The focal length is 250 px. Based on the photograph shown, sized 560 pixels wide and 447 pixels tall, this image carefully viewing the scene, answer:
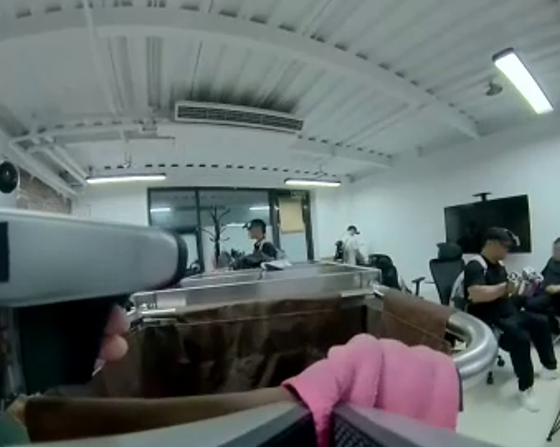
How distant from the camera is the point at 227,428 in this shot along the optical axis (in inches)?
2.73

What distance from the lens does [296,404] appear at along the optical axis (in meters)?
0.086

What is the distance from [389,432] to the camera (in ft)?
0.194

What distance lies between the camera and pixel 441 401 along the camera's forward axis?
0.094 metres

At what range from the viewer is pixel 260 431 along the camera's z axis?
0.068 metres

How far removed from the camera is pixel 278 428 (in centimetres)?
7.1

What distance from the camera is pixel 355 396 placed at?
0.093 meters

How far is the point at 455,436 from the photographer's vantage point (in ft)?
0.167

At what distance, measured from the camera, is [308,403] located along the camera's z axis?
0.086 metres
